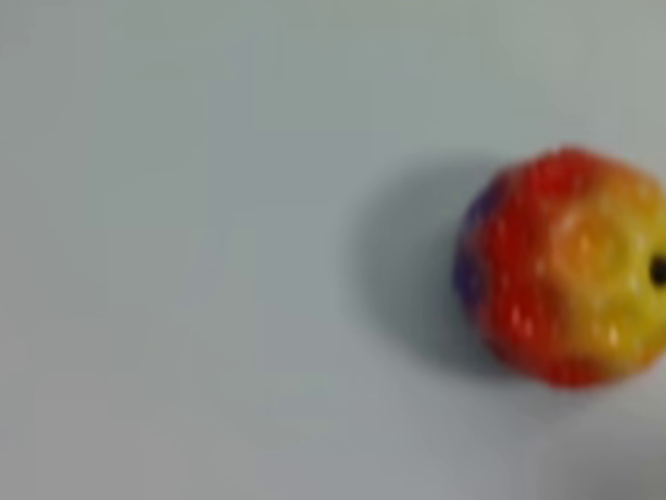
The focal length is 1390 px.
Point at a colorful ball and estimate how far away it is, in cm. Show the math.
Pixel: (572, 269)
Edges: (538, 156), (613, 380)
Span in pixels = √((613 − 538)² + (380 − 156)²) = 236 px
Physical span ≈ 6.4 cm
Depth = focal length × physical span / span in pixels = 1390 × 6.4 / 236 = 37.7 cm
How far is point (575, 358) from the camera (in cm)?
37.3
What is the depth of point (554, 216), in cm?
37.5
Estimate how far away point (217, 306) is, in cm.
40.1
